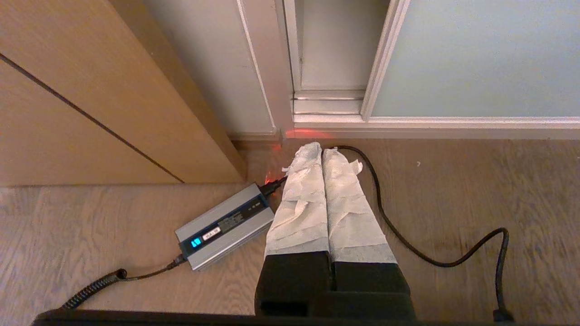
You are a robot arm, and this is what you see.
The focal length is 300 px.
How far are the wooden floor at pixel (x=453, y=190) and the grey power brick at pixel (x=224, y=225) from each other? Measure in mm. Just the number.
556

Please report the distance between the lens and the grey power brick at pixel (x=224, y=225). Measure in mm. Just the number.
674

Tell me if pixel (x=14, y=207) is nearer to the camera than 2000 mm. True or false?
True.

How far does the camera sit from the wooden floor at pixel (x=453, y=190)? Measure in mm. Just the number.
719

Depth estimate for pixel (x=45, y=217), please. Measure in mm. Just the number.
778

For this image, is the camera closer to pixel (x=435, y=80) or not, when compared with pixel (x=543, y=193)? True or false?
True.

